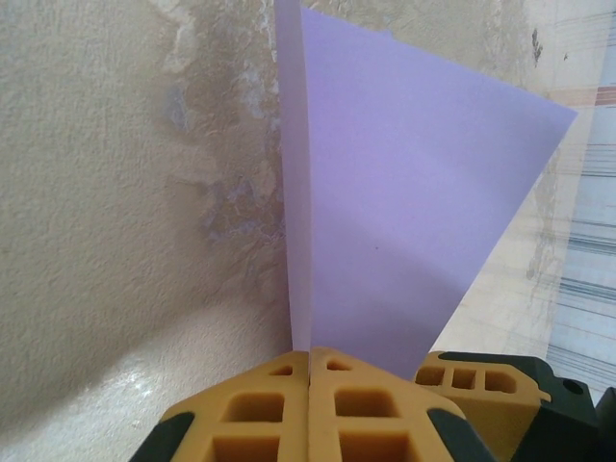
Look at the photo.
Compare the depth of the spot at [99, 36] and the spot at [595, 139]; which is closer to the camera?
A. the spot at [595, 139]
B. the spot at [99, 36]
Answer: B.
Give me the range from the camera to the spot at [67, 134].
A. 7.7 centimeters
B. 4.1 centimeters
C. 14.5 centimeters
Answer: A.
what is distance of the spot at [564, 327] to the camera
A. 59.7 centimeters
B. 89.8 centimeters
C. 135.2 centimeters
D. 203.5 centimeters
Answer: A.
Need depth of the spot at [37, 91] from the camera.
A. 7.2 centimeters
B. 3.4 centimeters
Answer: A.
